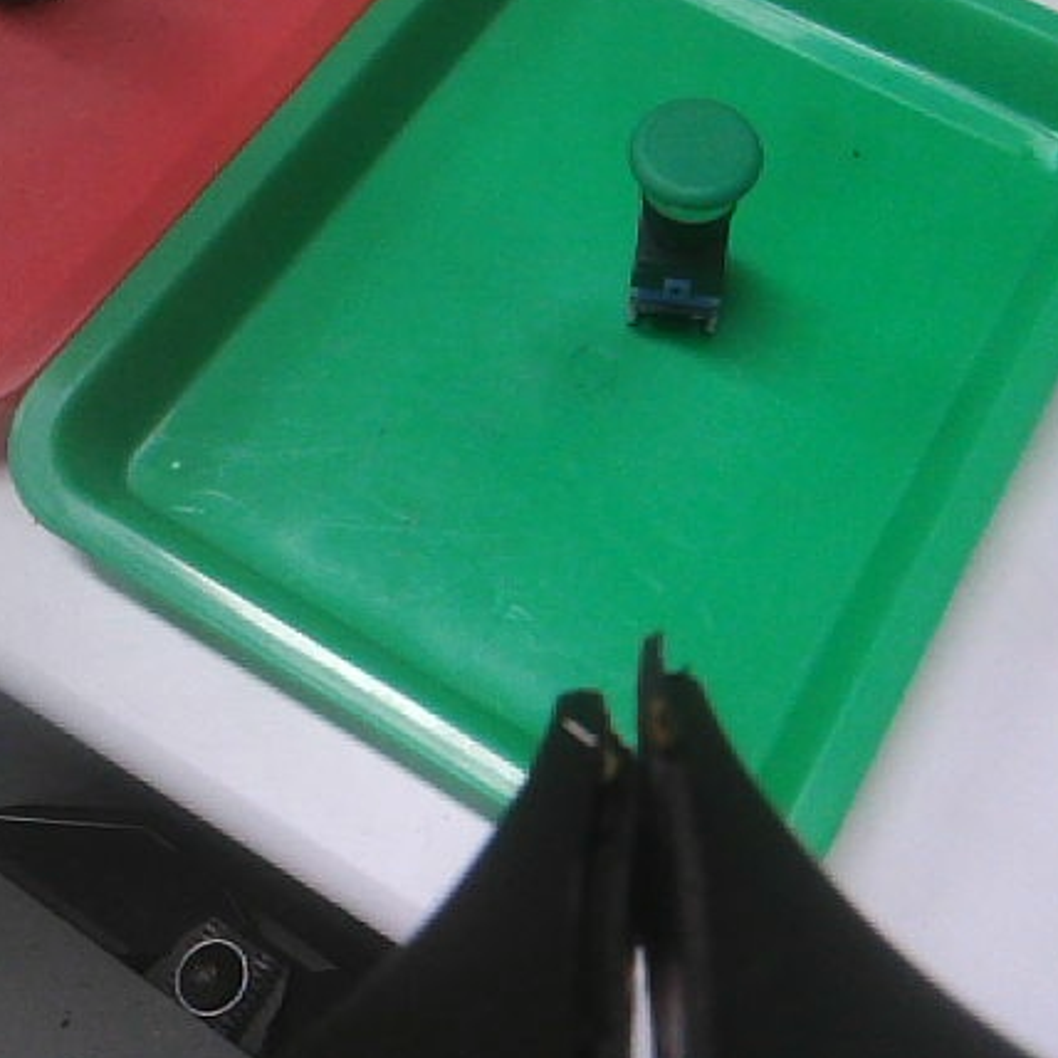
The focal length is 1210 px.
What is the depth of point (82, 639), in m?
0.35
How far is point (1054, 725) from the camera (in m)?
0.35
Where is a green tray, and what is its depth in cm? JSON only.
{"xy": [367, 428], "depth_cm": 38.4}
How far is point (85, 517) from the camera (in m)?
0.34
